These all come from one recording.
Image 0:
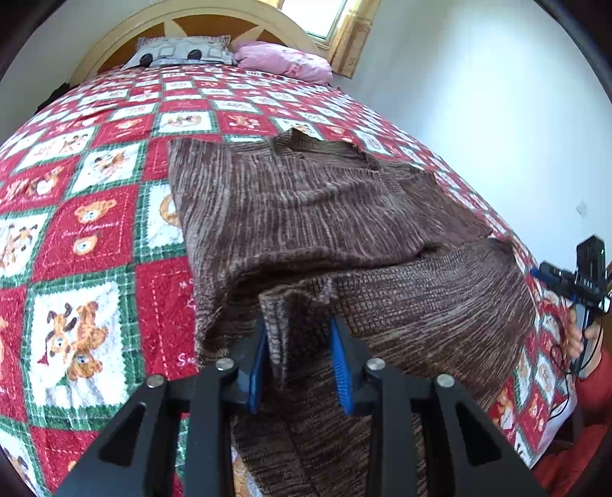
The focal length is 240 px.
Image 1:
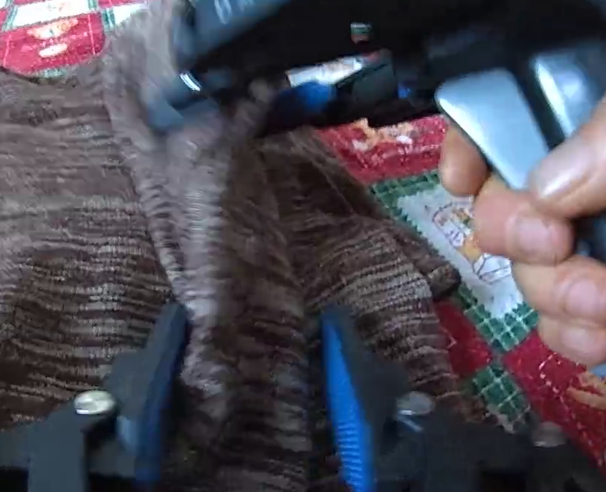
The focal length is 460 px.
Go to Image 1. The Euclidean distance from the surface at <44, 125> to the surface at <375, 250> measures 6 inches.
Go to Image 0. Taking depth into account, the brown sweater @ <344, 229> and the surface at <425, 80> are 83 inches apart.
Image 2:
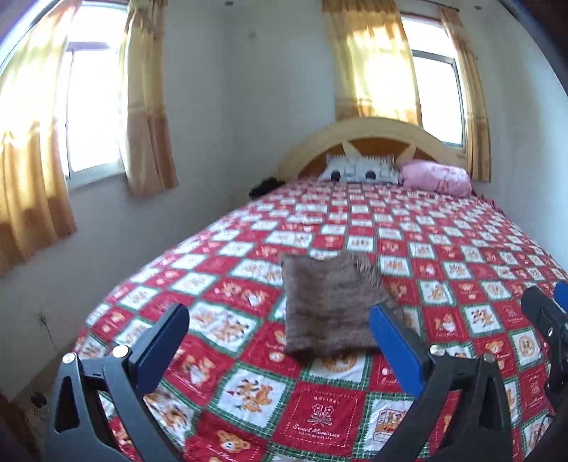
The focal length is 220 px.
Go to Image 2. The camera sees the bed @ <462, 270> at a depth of 15 inches.
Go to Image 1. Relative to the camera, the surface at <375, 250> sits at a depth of 6 inches.
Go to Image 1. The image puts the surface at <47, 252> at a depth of 5 inches.
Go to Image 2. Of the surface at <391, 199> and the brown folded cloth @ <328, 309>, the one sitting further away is the surface at <391, 199>.
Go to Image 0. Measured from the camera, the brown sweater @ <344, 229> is 8 inches away.
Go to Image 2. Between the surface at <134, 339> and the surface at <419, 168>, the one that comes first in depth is the surface at <134, 339>.
